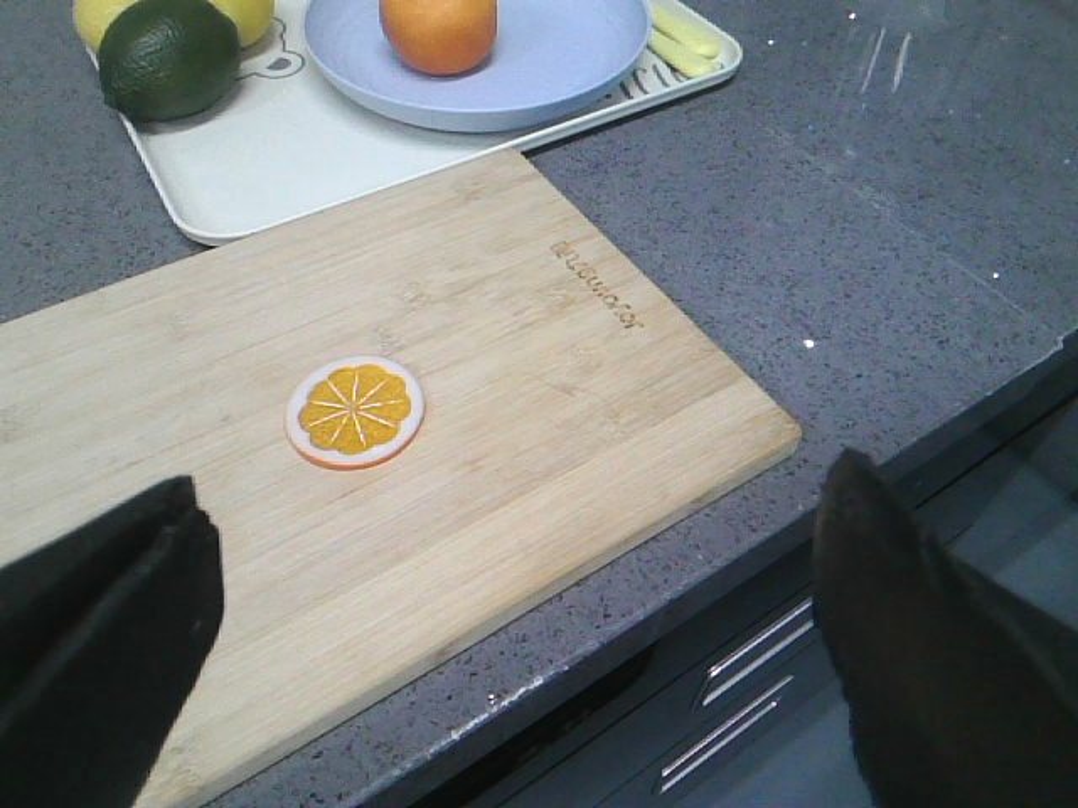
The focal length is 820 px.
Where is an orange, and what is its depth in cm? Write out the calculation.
Pixel: (443, 37)
Endpoints: (388, 37), (494, 37)
Apparent size = 494 − 388 = 106 px
True size ≈ 6.6 cm
Distance = focal length × true size ÷ apparent size = 820 × 6.6 ÷ 106 = 51.1 cm
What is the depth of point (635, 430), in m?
0.348
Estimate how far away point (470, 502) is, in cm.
32.5
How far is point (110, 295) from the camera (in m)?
0.393
